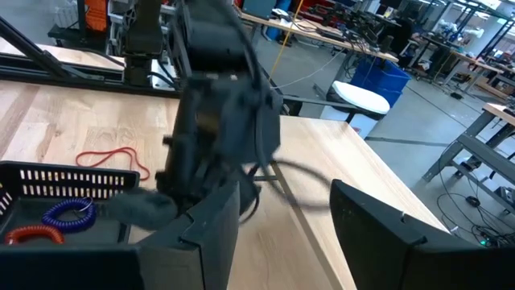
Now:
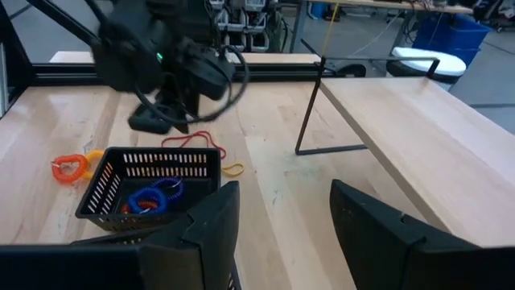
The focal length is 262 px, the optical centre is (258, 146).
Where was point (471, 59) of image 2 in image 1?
[394, 100]
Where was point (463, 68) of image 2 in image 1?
[387, 108]
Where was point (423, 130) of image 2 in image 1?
[334, 174]
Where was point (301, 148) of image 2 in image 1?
hidden
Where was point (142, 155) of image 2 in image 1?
[46, 172]
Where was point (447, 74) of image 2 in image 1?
[374, 111]
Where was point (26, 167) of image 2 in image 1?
out of view
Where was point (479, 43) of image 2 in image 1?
[402, 88]
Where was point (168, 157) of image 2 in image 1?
[78, 176]
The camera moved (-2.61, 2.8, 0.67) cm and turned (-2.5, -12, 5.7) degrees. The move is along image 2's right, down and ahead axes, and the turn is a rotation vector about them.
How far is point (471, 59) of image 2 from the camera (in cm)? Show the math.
Same point in image 1: (394, 100)
Lens distortion: small
With the camera's turn undone = (394, 100) rotated by (2.5, 12, -5.7) degrees = (468, 62)
Disparity in x = 468 - 471 = -3 px, too small to triangulate
Depth ≈ 269.3 cm
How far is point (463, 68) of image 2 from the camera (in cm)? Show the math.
Same point in image 1: (387, 108)
Lens distortion: small
With the camera's turn undone = (387, 108) rotated by (2.5, 12, -5.7) degrees = (460, 72)
Disparity in y = 72 - 68 = 4 px, too small to triangulate
Depth ≈ 156.4 cm
